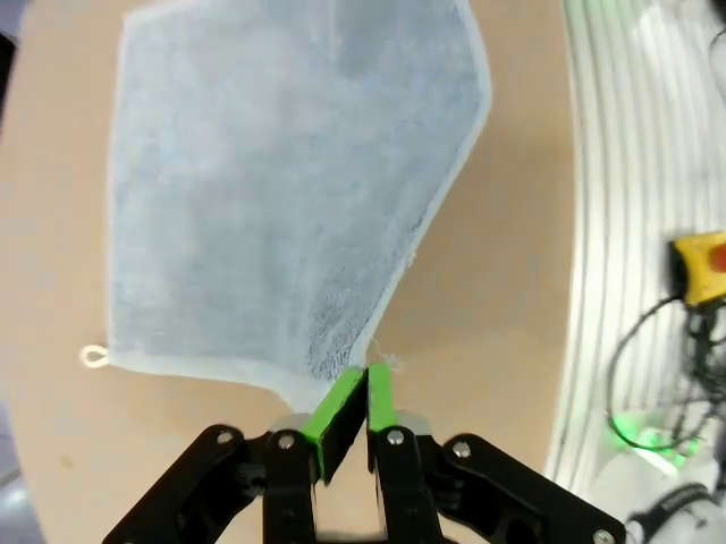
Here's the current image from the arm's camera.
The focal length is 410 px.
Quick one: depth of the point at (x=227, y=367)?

32.3 centimeters

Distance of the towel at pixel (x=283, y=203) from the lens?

30.9 centimeters

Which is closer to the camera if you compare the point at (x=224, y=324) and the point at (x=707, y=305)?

the point at (x=224, y=324)

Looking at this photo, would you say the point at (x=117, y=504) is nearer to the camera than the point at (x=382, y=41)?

no

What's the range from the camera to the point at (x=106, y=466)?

34.3 centimeters

